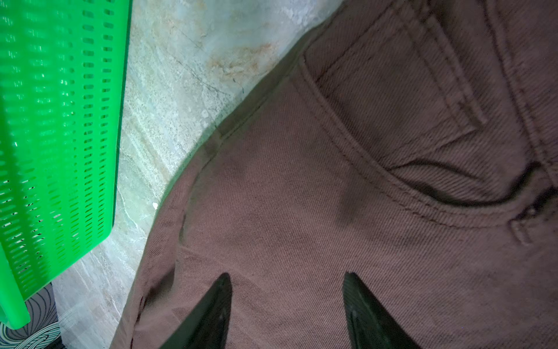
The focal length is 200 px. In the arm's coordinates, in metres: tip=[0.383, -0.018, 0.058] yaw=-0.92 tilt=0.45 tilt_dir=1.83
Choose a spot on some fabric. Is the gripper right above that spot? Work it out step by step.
Fabric: pixel (380, 164)
Going straight down, the gripper lands at: (310, 233)
Error right in the image: about 0.037 m
Error up in the image: about 0.049 m
Image right, in the arm's axes = (cos(yaw), sin(yaw)) = (cos(-0.92), sin(-0.92)) = (0.606, -0.796)
Image up, in the arm's axes = (-sin(yaw), cos(yaw)) = (0.796, 0.606)
Move = error right * image right + error up * image up = 0.037 * (0.606, -0.796) + 0.049 * (0.796, 0.606) = (0.061, 0.000) m
Target = tip + move = (0.383, -0.018) + (0.061, 0.000) = (0.444, -0.018) m
Length of the move = sqrt(0.061^2 + 0.000^2) = 0.061 m
Lined up (within 0.02 m)? 0.061 >= 0.02, so no
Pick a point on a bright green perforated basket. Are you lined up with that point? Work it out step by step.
Bright green perforated basket: pixel (64, 39)
Going straight down, the gripper lands at: (310, 233)
Error right in the image: about -0.141 m
Error up in the image: about 0.111 m
Image right, in the arm's axes = (cos(yaw), sin(yaw)) = (cos(-0.92), sin(-0.92)) = (0.606, -0.796)
Image up, in the arm's axes = (-sin(yaw), cos(yaw)) = (0.796, 0.606)
Move = error right * image right + error up * image up = -0.141 * (0.606, -0.796) + 0.111 * (0.796, 0.606) = (0.003, 0.180) m
Target = tip + move = (0.383, -0.018) + (0.003, 0.180) = (0.386, 0.162) m
Length of the move = sqrt(0.003^2 + 0.180^2) = 0.180 m
Lined up (within 0.02 m)? 0.180 >= 0.02, so no
